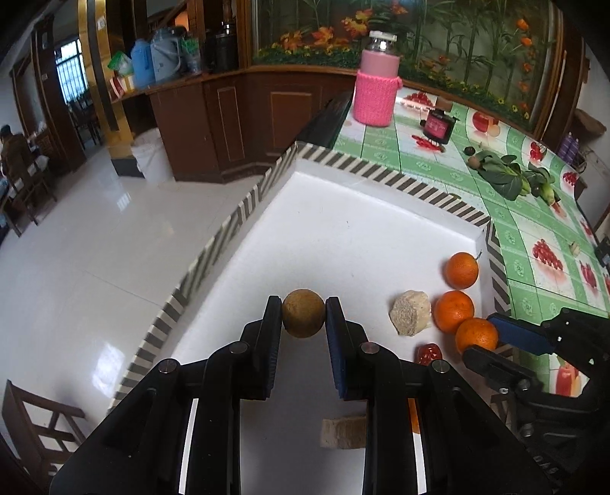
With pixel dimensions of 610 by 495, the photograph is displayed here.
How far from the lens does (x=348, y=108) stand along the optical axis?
0.433 m

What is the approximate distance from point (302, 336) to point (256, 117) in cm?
139.8

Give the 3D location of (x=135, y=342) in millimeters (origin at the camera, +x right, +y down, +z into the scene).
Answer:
(-760, 429, 812)

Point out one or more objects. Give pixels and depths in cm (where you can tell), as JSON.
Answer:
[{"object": "white tray", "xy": [343, 236], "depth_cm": 19.8}, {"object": "barred window", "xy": [71, 72]}, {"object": "glossy floor", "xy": [114, 244], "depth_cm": 115.3}]

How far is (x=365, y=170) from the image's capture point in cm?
21.6

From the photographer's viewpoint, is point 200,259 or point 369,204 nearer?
point 200,259

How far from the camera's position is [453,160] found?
0.330m

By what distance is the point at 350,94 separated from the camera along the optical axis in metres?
0.492

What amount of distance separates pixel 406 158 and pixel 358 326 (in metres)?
0.306

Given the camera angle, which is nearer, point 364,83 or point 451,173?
point 451,173

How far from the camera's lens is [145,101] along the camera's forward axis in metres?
1.226

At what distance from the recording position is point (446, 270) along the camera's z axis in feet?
0.571

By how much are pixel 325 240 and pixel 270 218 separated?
5.1cm

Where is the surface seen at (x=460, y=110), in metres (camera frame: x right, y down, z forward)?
(0.392, -0.342, 0.407)

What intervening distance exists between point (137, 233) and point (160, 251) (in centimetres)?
28.8

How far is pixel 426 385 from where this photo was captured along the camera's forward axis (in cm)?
6.1

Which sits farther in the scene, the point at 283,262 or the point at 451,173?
the point at 451,173

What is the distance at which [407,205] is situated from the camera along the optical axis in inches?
8.65
